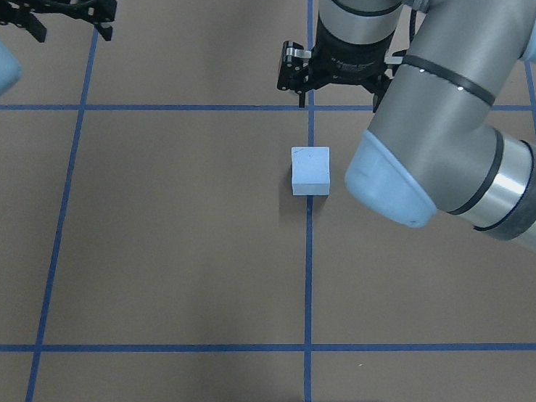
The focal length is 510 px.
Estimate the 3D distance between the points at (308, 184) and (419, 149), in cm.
45.7
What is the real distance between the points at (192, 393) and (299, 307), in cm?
19.5
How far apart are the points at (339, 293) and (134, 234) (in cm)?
34.1
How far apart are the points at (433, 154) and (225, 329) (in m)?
0.53
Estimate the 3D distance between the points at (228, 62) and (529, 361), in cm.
70.5
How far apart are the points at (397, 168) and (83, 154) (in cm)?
68.1
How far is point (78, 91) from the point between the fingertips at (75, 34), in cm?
24.5
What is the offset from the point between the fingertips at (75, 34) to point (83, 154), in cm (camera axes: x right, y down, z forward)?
-7.4, 15.7, 17.9
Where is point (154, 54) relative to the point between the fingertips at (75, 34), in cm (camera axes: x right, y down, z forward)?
2.2, -2.9, 25.3
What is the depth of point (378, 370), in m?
0.75
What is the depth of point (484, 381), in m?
0.74
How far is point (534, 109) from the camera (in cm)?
90.0
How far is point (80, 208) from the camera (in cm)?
82.7
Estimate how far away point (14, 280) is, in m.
0.79
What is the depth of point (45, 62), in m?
0.93
